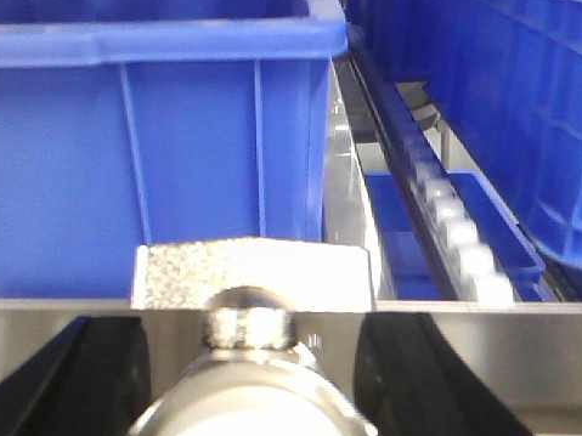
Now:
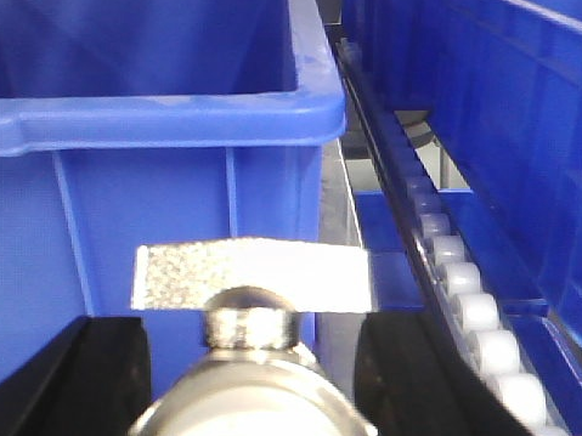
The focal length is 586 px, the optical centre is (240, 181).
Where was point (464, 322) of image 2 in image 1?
[449, 241]
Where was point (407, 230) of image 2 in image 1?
[403, 177]
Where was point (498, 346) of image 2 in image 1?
[476, 256]
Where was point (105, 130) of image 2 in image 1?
[161, 46]
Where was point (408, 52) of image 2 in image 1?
[407, 27]
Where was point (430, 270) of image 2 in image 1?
[422, 206]
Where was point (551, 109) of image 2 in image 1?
[524, 59]
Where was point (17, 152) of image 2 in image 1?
[94, 63]
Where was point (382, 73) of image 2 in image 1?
[383, 47]
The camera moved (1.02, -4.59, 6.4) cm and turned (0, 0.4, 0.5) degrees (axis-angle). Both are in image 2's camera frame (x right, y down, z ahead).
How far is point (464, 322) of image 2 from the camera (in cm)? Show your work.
Match in image 1: (449, 241)
Lens distortion: small
Corrected for the turn = (449, 241) rotated by (0, -0.4, -0.5) degrees = (445, 239)
Parallax in y = 239 − 322 = -83 px
Pixels from centre = 239 − 181 = 58 px
Depth = (focal length × move down − pixels from centre × move ahead) ÷ parallax = (586 × (-4.59) − 58 × 6.4) ÷ (-83) = (-2689.74 − 371.2) ÷ (-83) = -3060.94 ÷ (-83) = 36.9 cm
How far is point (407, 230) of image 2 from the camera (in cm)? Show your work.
Match in image 1: (403, 177)
Lens distortion: small
Corrected for the turn = (403, 177) rotated by (0, -0.4, -0.5) degrees = (399, 176)
Parallax in y = 176 − 230 = -54 px
Pixels from centre = 176 − 181 = -5 px
Depth = (focal length × move down − pixels from centre × move ahead) ÷ parallax = (586 × (-4.59) − (-5) × 6.4) ÷ (-54) = (-2689.74 − (-32)) ÷ (-54) = -2657.74 ÷ (-54) = 49.2 cm
